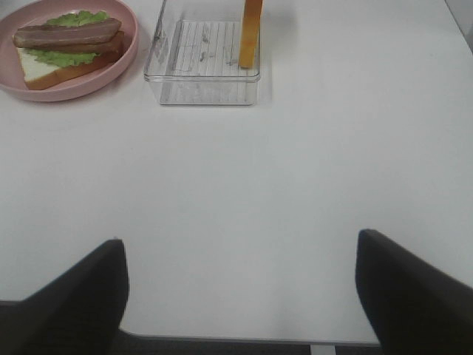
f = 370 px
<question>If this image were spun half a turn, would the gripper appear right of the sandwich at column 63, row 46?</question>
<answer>no</answer>
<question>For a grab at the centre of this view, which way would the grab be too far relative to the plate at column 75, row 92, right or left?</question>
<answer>right</answer>
